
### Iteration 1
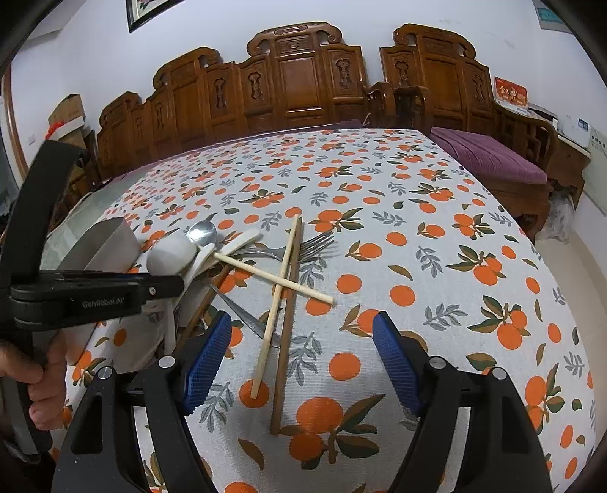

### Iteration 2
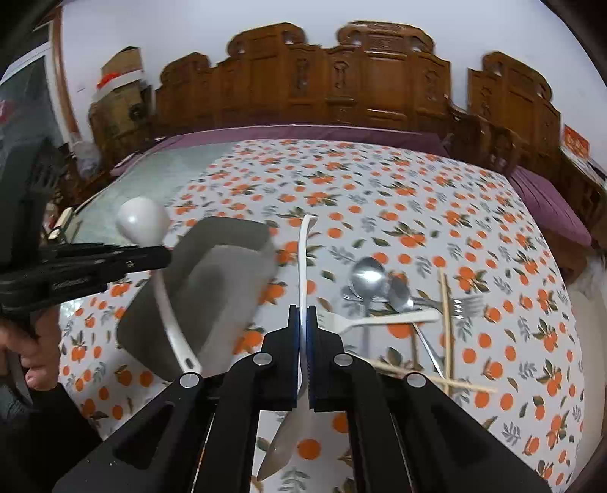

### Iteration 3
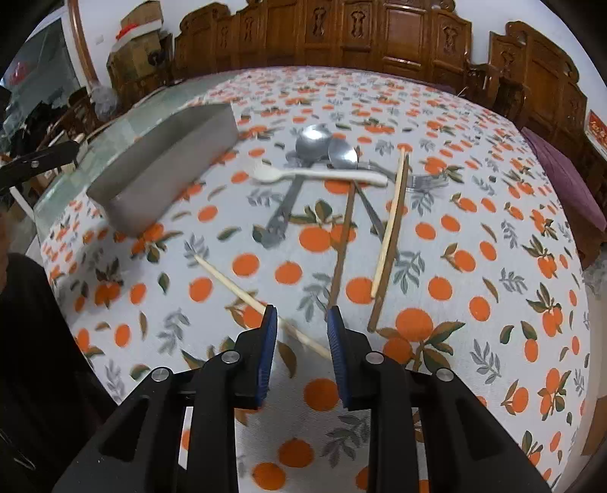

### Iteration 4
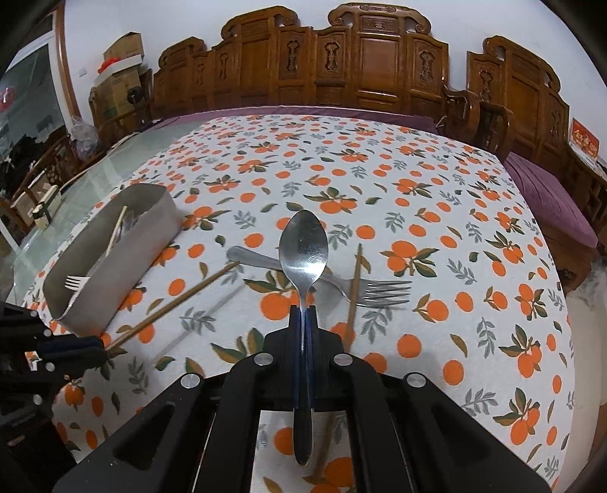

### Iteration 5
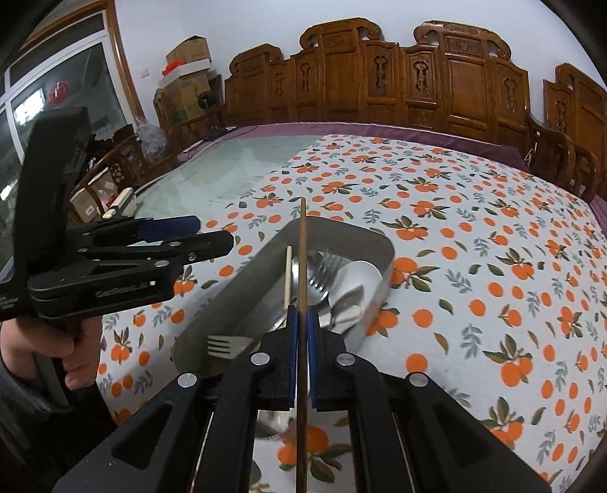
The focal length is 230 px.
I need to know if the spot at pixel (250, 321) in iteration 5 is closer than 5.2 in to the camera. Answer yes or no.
no
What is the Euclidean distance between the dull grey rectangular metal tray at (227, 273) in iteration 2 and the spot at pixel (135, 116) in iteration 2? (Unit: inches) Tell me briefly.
About 70.5 in apart.
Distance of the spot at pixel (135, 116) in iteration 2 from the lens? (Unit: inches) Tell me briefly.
Approximately 46.2 in.
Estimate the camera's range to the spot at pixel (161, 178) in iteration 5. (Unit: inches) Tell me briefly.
About 28.5 in from the camera.
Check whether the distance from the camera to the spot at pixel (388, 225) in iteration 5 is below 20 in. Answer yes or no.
yes
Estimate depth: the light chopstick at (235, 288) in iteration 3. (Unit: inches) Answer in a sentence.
The depth is 6.5 in.
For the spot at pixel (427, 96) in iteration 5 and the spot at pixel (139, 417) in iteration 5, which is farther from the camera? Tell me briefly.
The spot at pixel (427, 96) in iteration 5, by depth.
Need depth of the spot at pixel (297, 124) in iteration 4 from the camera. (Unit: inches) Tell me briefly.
19.5 in, roughly.
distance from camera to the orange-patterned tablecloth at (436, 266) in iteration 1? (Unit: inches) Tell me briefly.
7.4 in.
